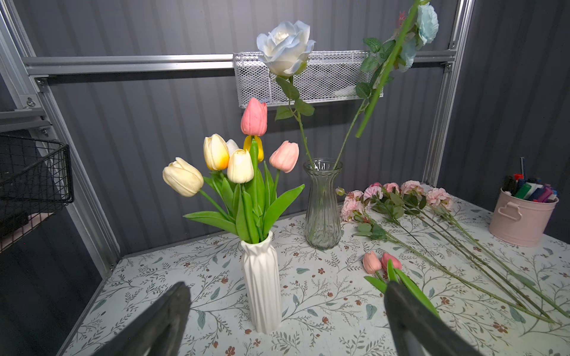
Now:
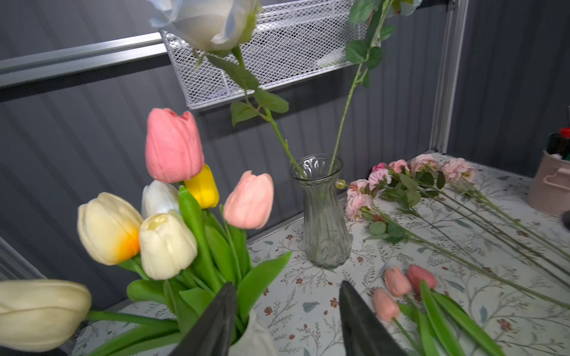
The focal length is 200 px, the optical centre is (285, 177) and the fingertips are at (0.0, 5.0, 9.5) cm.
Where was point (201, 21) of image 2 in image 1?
[282, 63]
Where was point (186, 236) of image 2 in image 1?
[251, 165]
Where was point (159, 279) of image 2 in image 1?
[235, 182]
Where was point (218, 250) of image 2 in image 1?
[259, 186]
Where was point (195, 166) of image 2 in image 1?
[263, 129]
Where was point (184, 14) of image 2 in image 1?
[277, 59]
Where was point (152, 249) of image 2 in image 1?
[237, 164]
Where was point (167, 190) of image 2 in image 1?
[239, 144]
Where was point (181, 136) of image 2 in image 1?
[262, 112]
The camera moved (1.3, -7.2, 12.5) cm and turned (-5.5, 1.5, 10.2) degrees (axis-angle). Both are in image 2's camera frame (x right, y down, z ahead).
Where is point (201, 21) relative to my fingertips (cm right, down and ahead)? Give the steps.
In image 1: (282, 63)
Lens distortion: small, but non-square pixels can throw off triangulation
Estimated depth ≈ 11.6 cm
Right of the camera ≈ -4.9 cm
Down from the camera ≈ -8.5 cm
From the fingertips = (right, down, depth) - fingertips = (-4.9, -8.5, 11.6) - (0.0, 5.0, 9.5) = (-4.9, -13.5, 2.1) cm
Between the fingers? no
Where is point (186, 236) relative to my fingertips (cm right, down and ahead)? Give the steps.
In image 1: (251, 165)
Lens distortion: small
Without the rotation = (251, 165) rotated by (5.5, -1.5, -10.2) degrees = (242, 152)
Parallax in y = 152 - 236 = -84 px
Pixels from centre = 152 - 177 = -25 px
Depth = (focal length × move down - pixels from centre × move ahead) / parallax = (200 × (-7.2) - (-25) × 12.5) / (-84) = (-1440 - (-312.5)) / (-84) = -1127.5 / (-84) = 13.4 cm
Right of the camera ≈ -6.6 cm
Down from the camera ≈ 3.8 cm
From the fingertips = (right, down, depth) - fingertips = (-6.6, 3.8, 13.4) - (0.0, 5.0, 9.5) = (-6.6, -1.2, 3.9) cm
Between the fingers? no
